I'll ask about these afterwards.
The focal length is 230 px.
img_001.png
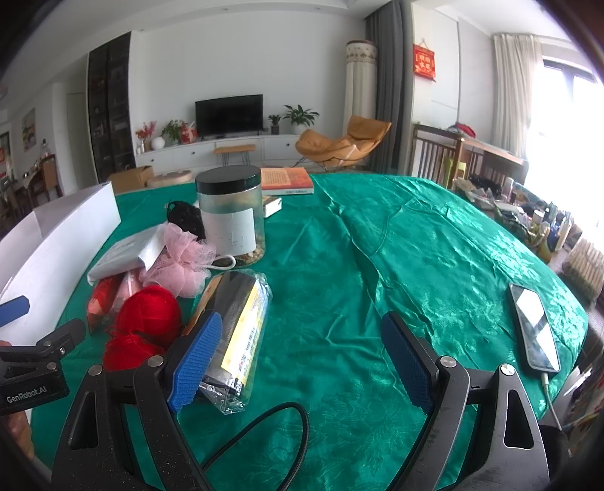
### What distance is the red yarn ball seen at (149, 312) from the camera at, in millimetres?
164mm.

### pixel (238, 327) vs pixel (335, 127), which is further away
Pixel (335, 127).

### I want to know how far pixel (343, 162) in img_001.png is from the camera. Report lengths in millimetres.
1925mm.

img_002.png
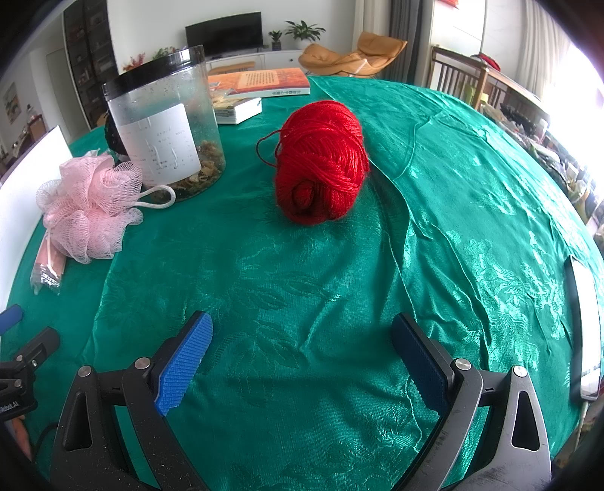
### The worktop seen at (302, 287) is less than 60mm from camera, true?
No.

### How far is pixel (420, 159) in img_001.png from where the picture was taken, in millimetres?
2089mm.

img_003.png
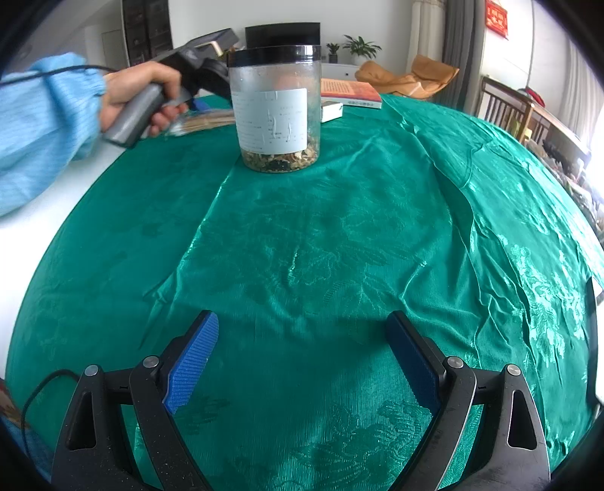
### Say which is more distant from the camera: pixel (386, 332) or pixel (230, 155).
Pixel (230, 155).

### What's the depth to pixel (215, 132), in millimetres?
291mm.

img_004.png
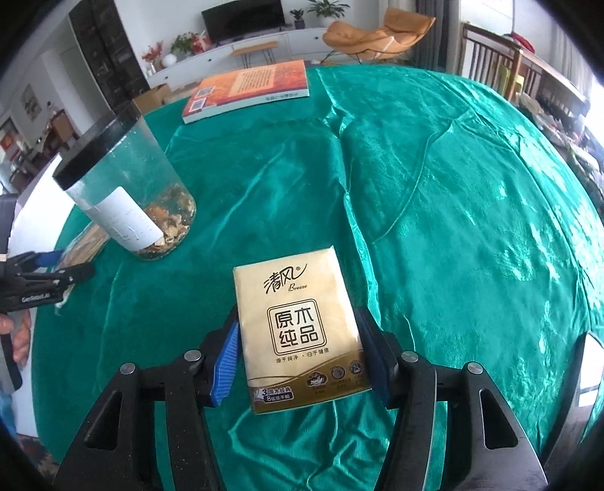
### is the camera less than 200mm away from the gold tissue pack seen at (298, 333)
Yes.

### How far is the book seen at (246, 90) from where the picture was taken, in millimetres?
290mm.

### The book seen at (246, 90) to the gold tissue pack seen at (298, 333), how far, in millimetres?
352mm.

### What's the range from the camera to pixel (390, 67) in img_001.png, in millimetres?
1840mm.

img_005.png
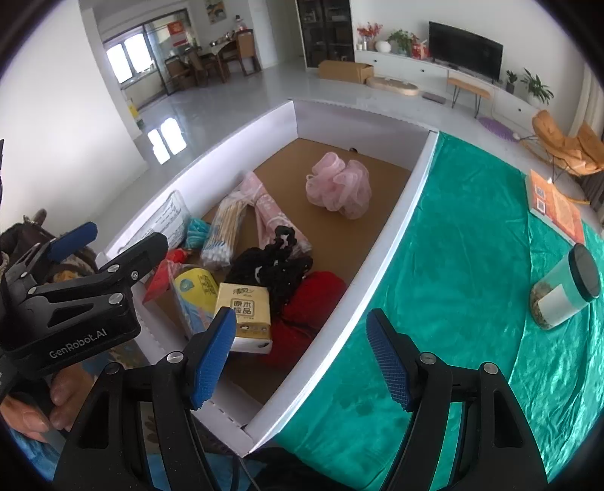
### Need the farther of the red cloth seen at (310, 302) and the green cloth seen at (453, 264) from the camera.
The green cloth.

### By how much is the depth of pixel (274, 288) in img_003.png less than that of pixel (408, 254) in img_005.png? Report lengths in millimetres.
170mm.

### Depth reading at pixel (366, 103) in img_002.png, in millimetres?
312mm.

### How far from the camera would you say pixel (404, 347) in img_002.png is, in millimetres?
93mm.

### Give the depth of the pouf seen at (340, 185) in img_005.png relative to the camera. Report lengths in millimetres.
311mm.

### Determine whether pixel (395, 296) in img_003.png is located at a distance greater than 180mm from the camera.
No.

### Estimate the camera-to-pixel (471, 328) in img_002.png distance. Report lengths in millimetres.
104mm.

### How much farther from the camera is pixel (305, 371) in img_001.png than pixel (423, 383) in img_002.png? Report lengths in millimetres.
102mm.

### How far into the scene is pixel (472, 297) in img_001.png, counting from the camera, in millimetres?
234mm.

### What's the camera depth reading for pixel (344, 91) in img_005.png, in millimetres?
2100mm.

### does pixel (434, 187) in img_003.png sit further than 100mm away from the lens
Yes.

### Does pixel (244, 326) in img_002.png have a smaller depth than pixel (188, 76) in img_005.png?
Yes.

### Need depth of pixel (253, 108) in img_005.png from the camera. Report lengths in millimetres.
2163mm.

